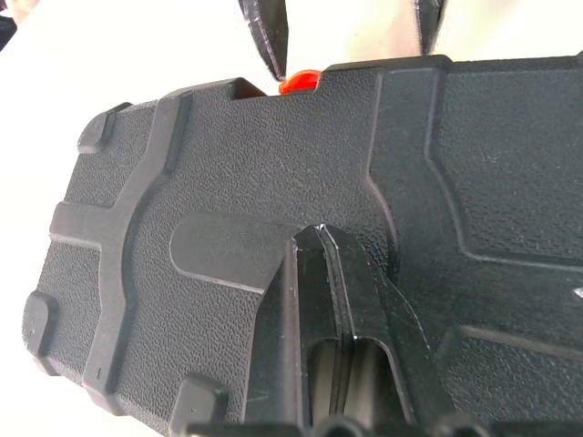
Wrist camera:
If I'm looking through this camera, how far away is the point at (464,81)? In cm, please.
about 10.4 centimetres
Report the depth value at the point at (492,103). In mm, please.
about 98 millimetres
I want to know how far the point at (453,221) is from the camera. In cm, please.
about 9.1 centimetres
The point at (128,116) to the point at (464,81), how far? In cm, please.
about 14.4 centimetres
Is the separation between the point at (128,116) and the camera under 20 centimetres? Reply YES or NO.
YES
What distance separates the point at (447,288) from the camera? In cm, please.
about 8.7 centimetres
